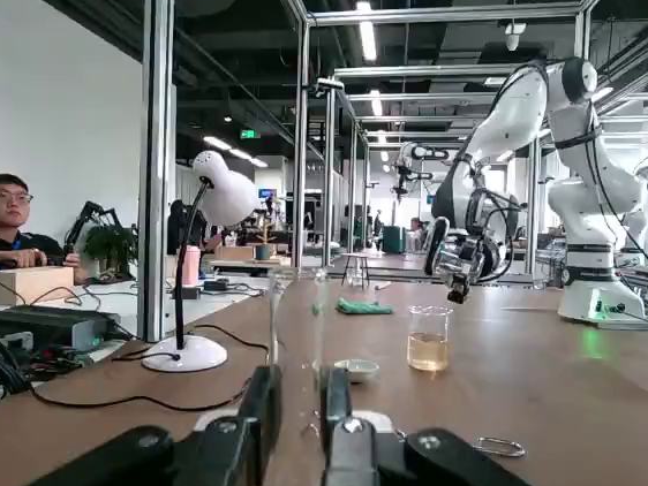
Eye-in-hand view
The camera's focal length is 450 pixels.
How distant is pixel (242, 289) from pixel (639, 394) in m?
1.26
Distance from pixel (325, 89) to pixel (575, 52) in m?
1.02
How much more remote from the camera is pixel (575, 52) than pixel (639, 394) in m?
1.11
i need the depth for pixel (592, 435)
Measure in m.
0.51
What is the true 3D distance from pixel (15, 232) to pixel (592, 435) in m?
2.30
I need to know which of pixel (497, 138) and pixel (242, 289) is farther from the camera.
pixel (242, 289)
